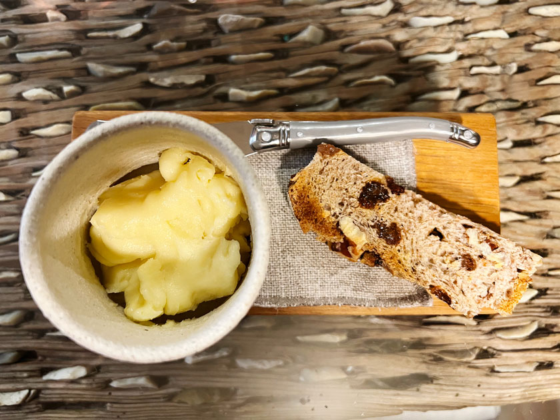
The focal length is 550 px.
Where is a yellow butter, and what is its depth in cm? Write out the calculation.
Pixel: (172, 236)
Endpoints: (117, 292), (224, 175)
Span in pixels = sqrt((224 - 117)**2 + (292 - 175)**2) = 159 px
True span ~ 5.2 cm
Distance = focal length * true span / span in pixels = 550 * 5.2 / 159 = 18.0 cm
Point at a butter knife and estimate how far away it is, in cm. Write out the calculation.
Pixel: (341, 133)
Endpoints: (88, 127), (475, 133)
Span in pixels = sqrt((475 - 88)**2 + (133 - 127)**2) = 387 px
True span ~ 17.3 cm
Distance = focal length * true span / span in pixels = 550 * 17.3 / 387 = 24.6 cm
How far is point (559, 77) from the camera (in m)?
0.321
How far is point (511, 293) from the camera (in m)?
0.225
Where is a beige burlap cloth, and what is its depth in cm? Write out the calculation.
Pixel: (313, 257)
Endpoints: (314, 149), (333, 303)
Span in pixels = sqrt((333 - 314)**2 + (303 - 149)**2) = 155 px
True span ~ 7.2 cm
Distance = focal length * true span / span in pixels = 550 * 7.2 / 155 = 25.5 cm
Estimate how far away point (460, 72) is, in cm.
31.5
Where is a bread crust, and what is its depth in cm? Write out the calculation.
Pixel: (408, 235)
Endpoints: (292, 177), (522, 291)
Span in pixels = sqrt((522 - 292)**2 + (291 - 177)**2) = 257 px
True span ~ 11.0 cm
Distance = focal length * true span / span in pixels = 550 * 11.0 / 257 = 23.5 cm
